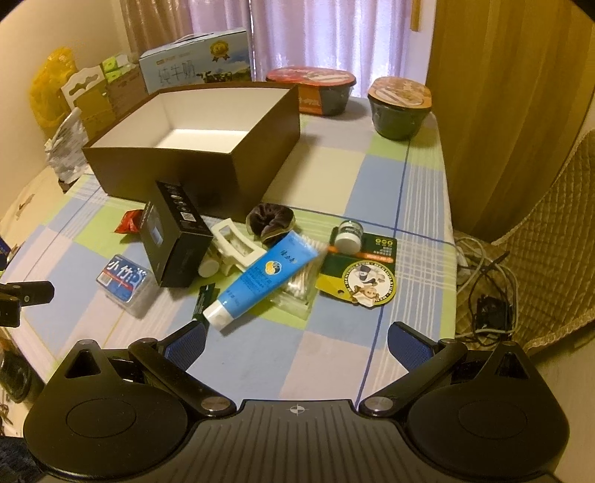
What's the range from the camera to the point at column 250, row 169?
355 mm.
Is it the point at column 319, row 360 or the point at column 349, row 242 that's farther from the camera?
The point at column 349, row 242.
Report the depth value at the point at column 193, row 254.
302 mm.
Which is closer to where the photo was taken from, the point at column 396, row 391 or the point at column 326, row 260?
The point at column 396, row 391.
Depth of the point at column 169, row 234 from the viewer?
287 mm.
